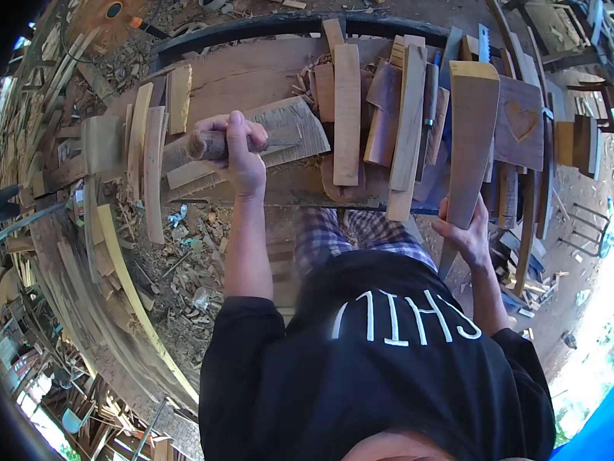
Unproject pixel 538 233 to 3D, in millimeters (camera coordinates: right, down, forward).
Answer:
(638, 7, 417)

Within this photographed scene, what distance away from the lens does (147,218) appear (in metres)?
0.494

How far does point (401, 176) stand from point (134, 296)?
2.079 m

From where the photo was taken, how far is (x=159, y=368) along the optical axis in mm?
1956

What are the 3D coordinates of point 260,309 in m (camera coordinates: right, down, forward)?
(-0.071, 0.117, 0.335)

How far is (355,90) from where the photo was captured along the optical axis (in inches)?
16.18

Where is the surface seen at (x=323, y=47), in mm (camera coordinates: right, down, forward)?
(27, -415, 419)

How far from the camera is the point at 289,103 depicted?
40.9 centimetres

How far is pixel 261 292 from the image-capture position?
344mm

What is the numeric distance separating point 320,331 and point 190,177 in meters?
0.422

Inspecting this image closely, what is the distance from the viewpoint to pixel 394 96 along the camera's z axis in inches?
15.47

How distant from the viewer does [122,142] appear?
1.663 feet

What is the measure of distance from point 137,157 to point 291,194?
42.2 centimetres

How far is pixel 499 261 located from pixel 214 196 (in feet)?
5.242

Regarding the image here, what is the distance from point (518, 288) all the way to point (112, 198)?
2441 millimetres

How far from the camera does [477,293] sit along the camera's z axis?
30.5 cm

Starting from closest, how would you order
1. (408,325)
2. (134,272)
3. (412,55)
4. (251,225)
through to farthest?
1. (408,325)
2. (251,225)
3. (412,55)
4. (134,272)

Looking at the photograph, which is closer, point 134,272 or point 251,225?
point 251,225

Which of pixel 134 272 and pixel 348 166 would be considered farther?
pixel 134 272

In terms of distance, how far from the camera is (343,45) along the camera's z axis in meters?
0.394

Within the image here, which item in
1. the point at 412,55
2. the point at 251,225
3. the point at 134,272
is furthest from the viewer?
the point at 134,272

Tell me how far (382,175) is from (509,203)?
1.126ft

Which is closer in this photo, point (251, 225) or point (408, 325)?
point (408, 325)
